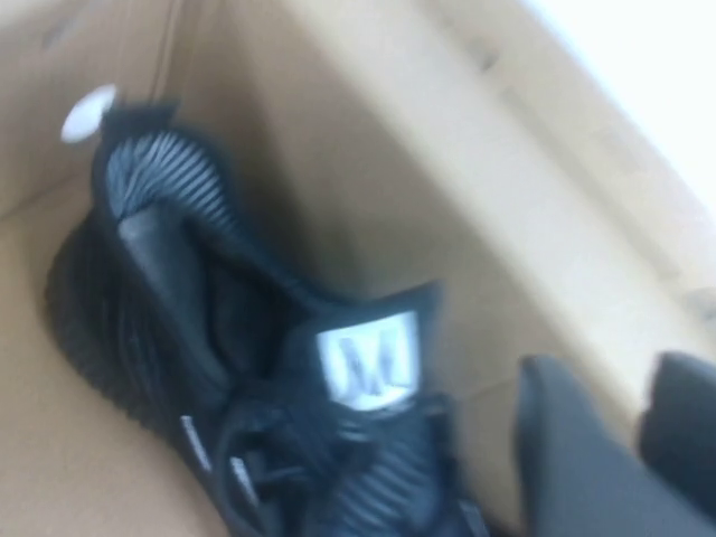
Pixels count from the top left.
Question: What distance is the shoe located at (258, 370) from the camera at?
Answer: approximately 21.6 cm

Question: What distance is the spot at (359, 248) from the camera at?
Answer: approximately 24.9 cm

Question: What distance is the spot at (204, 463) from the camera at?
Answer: approximately 21.8 cm

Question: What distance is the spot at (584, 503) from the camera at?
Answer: approximately 7.1 cm

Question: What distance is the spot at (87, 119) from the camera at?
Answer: approximately 24.9 cm

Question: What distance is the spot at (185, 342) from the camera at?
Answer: approximately 21.3 cm

